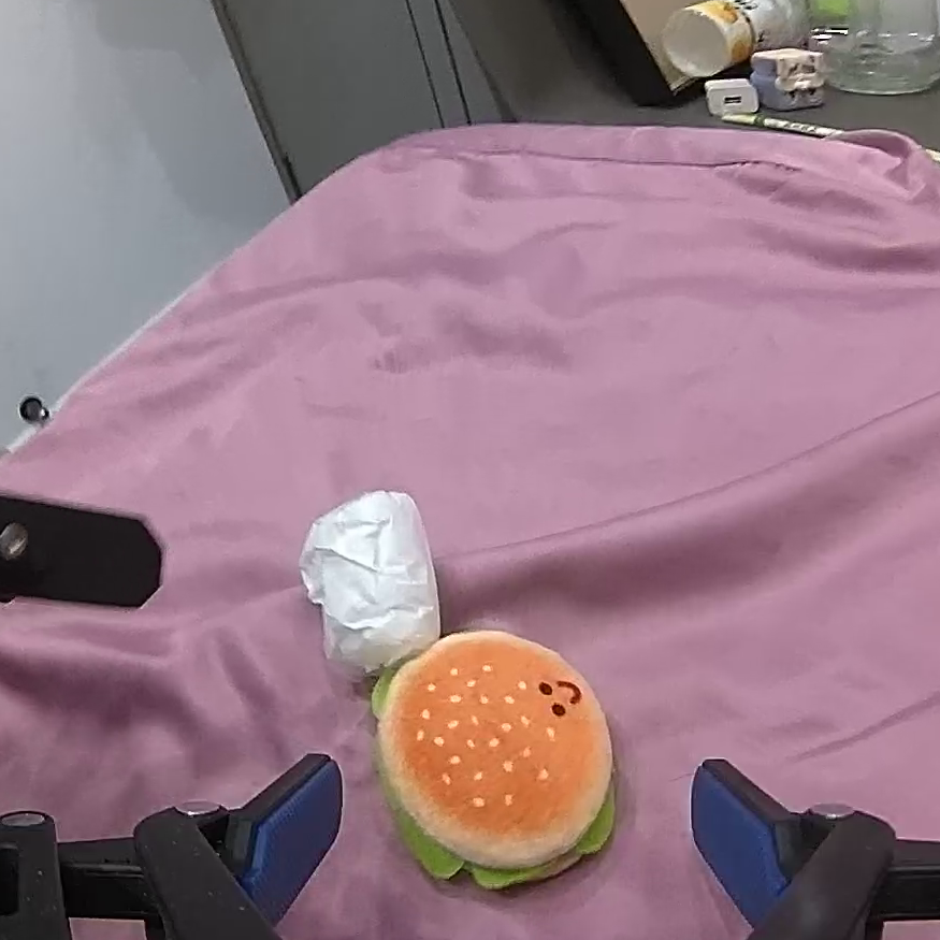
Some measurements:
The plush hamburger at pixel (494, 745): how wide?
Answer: 1.9 inches
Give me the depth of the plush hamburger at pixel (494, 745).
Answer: 6.3 inches
